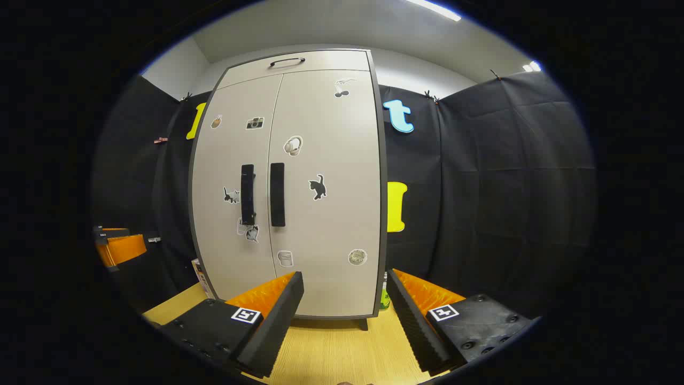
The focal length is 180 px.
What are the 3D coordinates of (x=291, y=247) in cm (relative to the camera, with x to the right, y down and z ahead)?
(-11.7, 13.2, 36.1)

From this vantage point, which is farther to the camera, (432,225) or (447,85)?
(447,85)

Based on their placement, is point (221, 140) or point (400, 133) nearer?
point (221, 140)

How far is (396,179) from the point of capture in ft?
3.234

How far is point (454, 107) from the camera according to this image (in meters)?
0.775

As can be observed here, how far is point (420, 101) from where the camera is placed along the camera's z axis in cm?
100.2

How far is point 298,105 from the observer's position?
1.159 ft

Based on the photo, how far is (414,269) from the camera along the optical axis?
3.157 ft

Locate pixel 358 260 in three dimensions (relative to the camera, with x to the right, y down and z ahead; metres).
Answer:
(0.035, 0.168, 0.372)

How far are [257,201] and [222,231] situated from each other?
146mm

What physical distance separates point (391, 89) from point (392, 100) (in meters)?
0.142

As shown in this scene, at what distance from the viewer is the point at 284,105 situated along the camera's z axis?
0.351m

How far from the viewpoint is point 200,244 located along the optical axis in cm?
34.7

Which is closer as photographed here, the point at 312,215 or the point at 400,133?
the point at 312,215

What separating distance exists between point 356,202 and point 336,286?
0.803ft

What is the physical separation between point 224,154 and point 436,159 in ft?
3.535

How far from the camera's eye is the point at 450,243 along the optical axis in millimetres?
795
